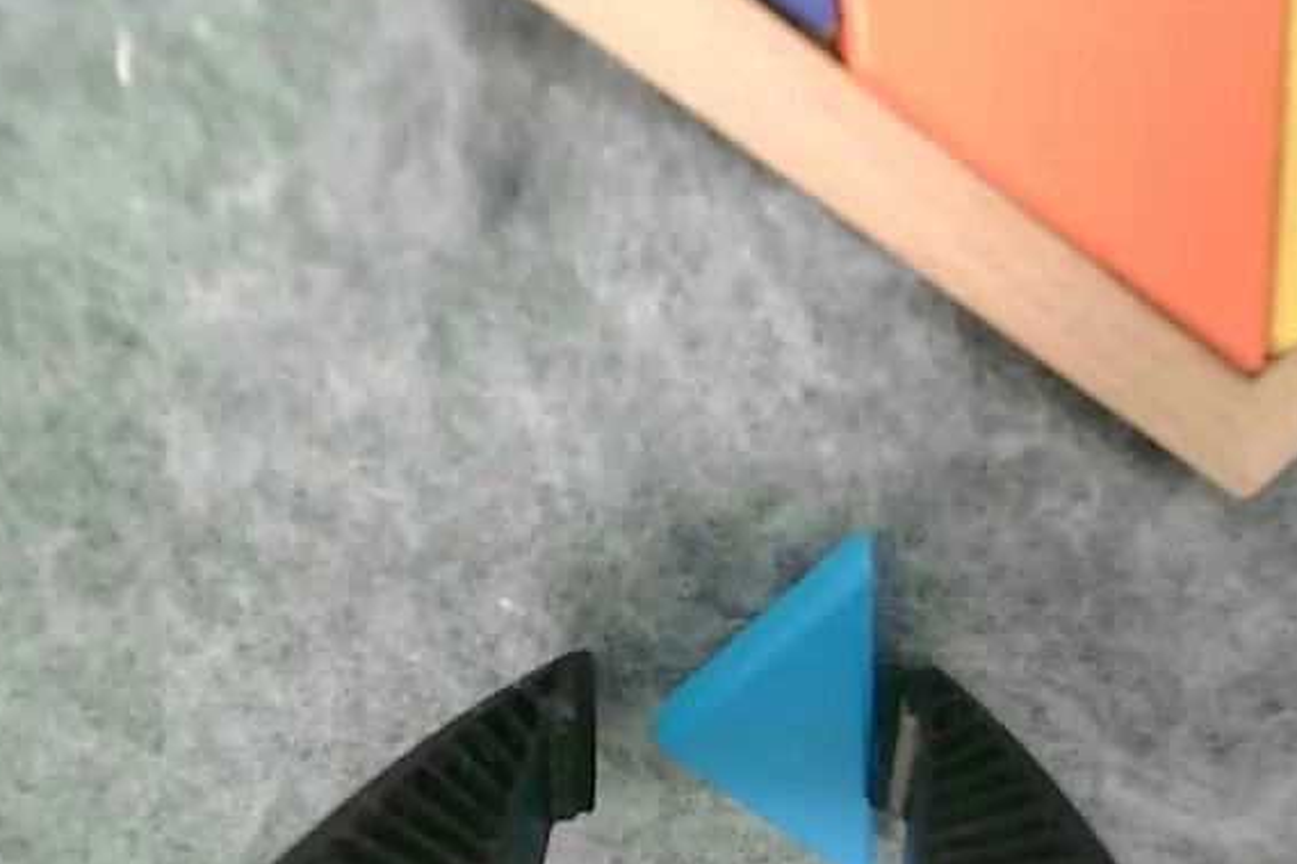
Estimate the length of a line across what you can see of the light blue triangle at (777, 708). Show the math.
True size ≈ 2.5 cm
Edges: (657, 708), (874, 708)
Apparent size = 874 - 657 = 217 px
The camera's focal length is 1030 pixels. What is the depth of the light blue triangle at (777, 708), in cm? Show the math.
Depth = focal length × true size / apparent size = 1030 × 2.5 / 217 = 11.9 cm
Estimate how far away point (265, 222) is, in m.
0.102
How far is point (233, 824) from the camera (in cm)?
13.4
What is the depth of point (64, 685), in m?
0.126
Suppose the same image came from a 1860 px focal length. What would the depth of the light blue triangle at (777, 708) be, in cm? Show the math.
Depth = focal length × true size / apparent size = 1860 × 2.5 / 217 = 21.4 cm
